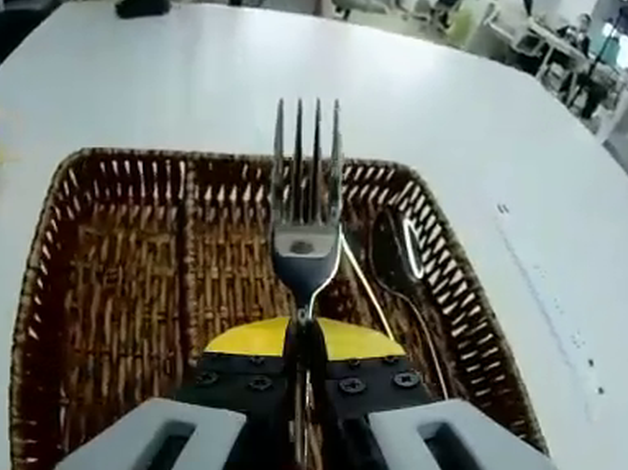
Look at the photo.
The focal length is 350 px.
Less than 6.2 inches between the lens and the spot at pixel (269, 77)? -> no
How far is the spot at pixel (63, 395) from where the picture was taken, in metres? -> 0.136 metres
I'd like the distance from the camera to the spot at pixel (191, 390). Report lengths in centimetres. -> 7.3 centimetres
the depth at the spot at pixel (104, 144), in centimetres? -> 25.1 centimetres
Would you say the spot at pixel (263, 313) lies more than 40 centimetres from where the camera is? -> no
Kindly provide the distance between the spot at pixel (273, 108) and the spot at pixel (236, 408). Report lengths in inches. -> 12.7 inches
